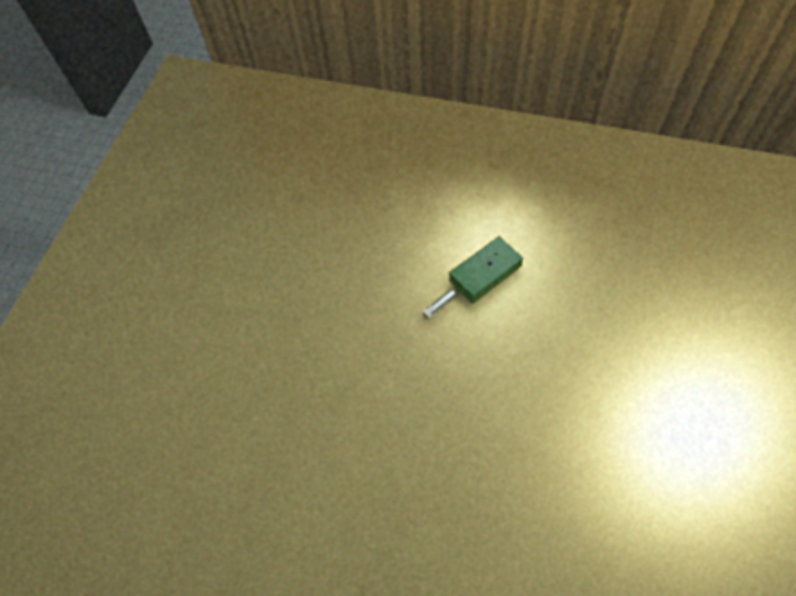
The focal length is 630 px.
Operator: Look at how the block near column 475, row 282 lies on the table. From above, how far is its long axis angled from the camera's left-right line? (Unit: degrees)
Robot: 39
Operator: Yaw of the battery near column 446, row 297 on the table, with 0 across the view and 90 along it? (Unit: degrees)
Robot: 41
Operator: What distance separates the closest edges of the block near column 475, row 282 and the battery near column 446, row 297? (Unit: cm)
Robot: 1.1
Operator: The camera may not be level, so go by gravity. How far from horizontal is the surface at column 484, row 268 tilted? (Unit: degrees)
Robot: 2
